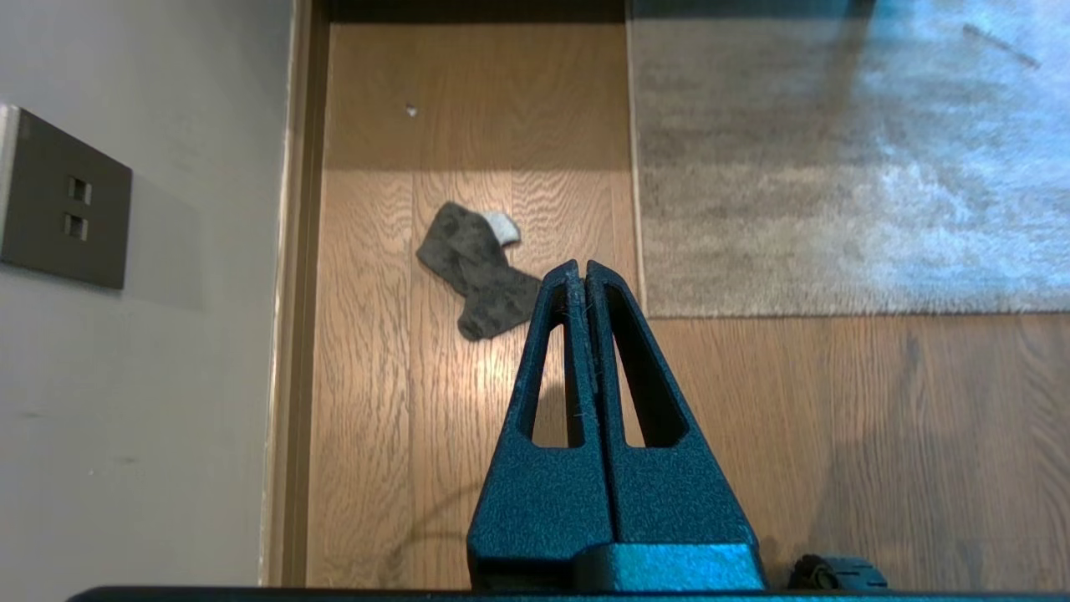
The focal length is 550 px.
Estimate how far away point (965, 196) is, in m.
0.704
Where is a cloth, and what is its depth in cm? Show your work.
Pixel: (486, 272)
Edges: (444, 203), (515, 326)
Span in pixels = sqrt((515 - 444)^2 + (326 - 203)^2) = 142 px
Physical span ≈ 17.3 cm
Depth = focal length * physical span / span in pixels = 550 * 17.3 / 142 = 67.0 cm
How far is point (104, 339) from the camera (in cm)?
35.1
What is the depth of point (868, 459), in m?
0.662
